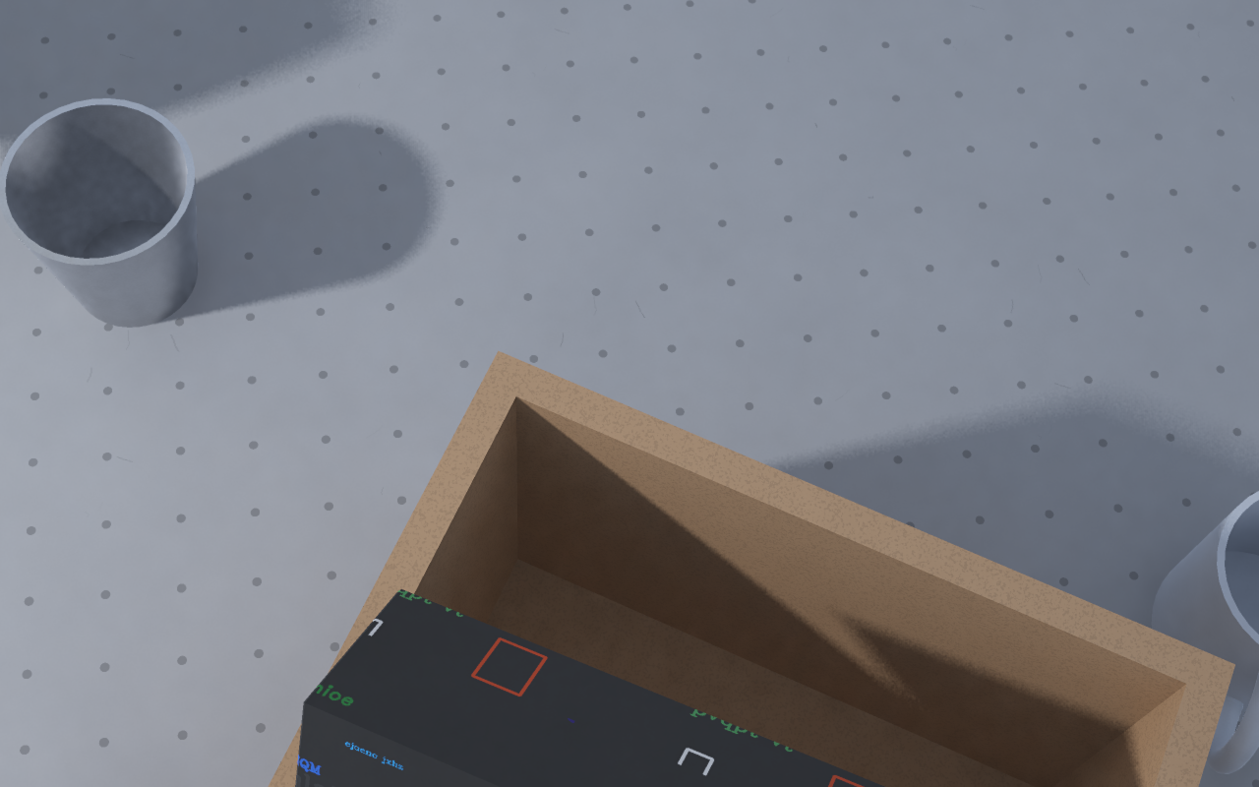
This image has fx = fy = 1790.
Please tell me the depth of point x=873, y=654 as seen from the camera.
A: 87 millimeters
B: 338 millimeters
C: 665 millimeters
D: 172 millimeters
C
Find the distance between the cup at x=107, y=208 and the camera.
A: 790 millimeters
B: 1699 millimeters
A
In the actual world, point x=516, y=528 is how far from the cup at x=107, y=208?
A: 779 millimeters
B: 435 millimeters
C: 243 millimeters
C
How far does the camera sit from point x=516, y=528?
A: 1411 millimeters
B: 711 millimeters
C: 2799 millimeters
B
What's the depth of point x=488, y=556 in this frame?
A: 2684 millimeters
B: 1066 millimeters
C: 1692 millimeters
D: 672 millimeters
D
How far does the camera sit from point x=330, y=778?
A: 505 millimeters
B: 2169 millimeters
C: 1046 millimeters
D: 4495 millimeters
A
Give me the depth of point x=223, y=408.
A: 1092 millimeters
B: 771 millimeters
B
